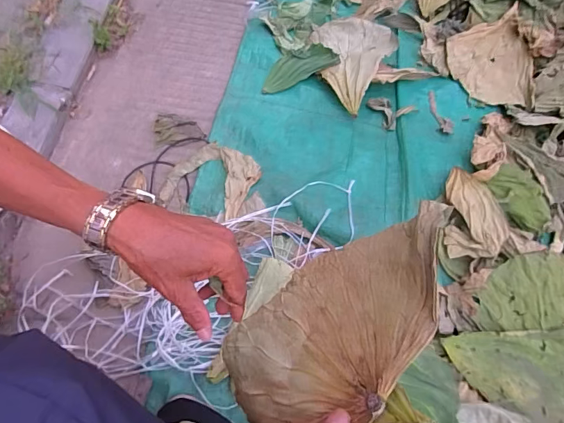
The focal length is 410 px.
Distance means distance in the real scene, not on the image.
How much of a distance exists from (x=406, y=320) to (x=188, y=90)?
799mm

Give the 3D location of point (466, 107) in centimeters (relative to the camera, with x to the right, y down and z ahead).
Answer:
(43.5, -24.6, 98.4)

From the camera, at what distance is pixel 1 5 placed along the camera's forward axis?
0.989 m

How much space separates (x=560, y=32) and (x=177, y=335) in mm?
1087

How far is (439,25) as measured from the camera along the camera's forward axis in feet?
3.412

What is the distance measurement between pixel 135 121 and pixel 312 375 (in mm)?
733

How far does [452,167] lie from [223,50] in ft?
1.982

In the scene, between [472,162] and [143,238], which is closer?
[143,238]

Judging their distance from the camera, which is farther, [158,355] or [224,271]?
[158,355]

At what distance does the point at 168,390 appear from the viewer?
26.47 inches

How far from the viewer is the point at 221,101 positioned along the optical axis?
93.8cm

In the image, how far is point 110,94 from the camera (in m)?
0.926

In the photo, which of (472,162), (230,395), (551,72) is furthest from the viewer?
(551,72)

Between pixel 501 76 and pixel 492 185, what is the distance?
31.2cm

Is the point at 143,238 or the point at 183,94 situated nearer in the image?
the point at 143,238

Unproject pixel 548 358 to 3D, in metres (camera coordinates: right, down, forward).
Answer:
(0.461, 0.254, 0.719)

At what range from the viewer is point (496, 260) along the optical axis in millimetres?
792

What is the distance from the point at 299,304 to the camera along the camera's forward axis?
420 mm

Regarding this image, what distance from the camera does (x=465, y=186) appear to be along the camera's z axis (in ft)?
2.744

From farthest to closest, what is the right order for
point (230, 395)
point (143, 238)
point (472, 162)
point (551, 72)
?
point (551, 72)
point (472, 162)
point (230, 395)
point (143, 238)

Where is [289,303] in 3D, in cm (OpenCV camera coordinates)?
(0.7, 9.8, 43.3)

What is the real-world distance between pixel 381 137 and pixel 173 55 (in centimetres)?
53.7

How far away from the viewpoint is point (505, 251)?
2.598 feet
